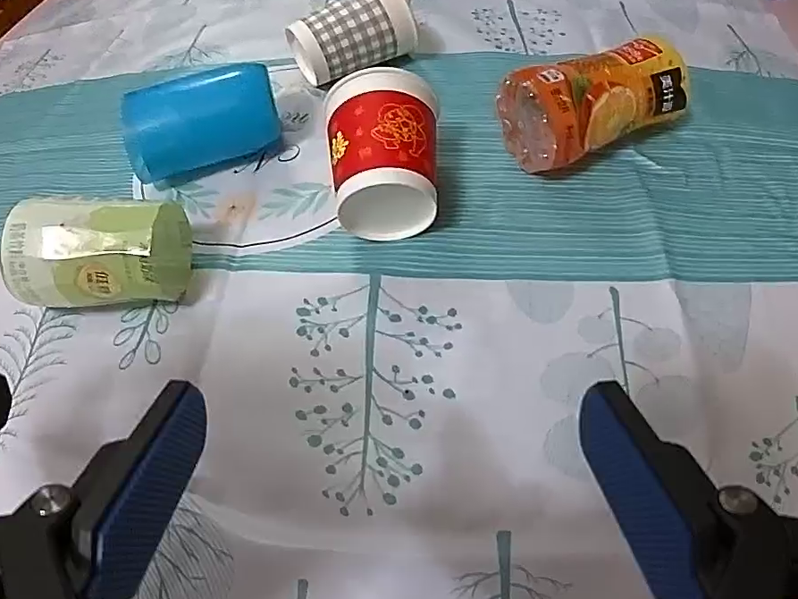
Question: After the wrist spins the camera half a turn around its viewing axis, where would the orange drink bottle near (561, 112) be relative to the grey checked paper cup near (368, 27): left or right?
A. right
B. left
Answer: B.

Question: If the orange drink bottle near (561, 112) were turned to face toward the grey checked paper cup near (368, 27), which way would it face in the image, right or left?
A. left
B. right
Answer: A.

